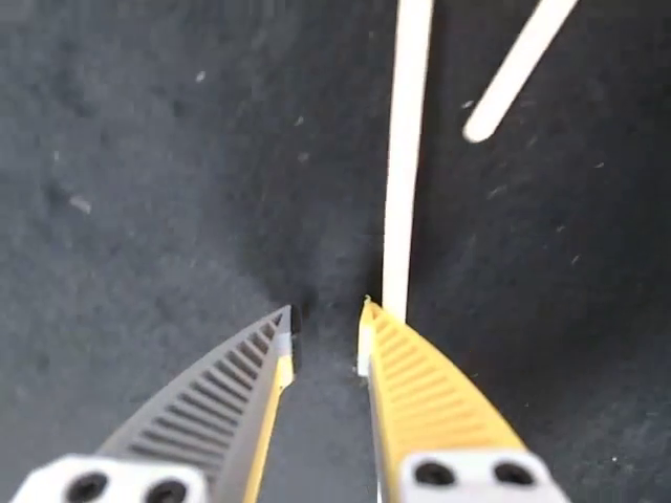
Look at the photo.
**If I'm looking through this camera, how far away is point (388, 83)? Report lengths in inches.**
4.1 inches.

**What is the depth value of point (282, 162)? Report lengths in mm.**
112 millimeters.

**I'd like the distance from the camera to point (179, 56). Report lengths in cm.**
10.1 centimeters.

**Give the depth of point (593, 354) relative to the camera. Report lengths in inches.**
5.4 inches.

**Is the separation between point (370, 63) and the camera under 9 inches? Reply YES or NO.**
YES.

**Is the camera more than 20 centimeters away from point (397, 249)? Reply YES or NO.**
NO.

